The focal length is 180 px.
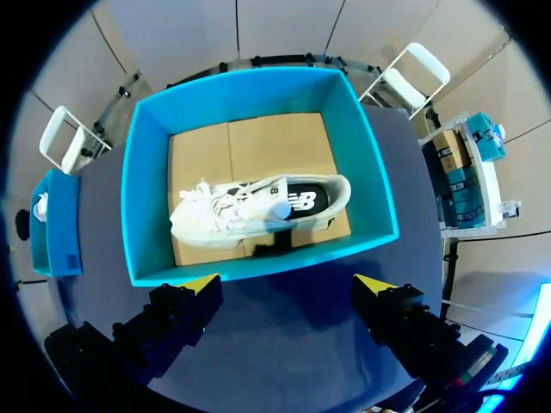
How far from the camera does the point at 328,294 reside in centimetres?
32.9

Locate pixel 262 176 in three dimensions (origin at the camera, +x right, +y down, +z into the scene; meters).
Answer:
(-0.049, -0.067, 0.341)

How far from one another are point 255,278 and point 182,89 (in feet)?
1.183

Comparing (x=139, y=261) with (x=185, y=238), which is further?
(x=185, y=238)

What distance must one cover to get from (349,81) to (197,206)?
6.313ft

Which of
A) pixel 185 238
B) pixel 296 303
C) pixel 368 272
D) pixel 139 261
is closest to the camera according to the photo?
pixel 139 261

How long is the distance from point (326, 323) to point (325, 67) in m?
2.048

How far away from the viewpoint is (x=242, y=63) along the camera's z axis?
125.4 centimetres

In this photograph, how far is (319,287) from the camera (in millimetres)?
329

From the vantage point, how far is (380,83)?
4.836 feet

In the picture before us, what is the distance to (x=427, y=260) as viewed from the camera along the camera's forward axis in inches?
14.61

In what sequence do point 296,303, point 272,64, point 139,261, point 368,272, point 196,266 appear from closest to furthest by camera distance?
point 139,261, point 196,266, point 296,303, point 368,272, point 272,64

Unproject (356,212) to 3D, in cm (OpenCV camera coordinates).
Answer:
(12.5, 0.1, 31.2)

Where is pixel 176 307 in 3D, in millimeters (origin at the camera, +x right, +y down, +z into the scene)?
(-50, 43, 62)

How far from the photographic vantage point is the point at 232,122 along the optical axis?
1.132ft

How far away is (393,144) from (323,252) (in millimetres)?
376

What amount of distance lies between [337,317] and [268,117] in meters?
0.454

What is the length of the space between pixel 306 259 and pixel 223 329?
0.259 meters

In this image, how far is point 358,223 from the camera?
0.311 meters

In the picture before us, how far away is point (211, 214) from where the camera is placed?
237mm

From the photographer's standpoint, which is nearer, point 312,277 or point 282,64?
point 312,277

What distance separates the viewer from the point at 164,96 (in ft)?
0.679
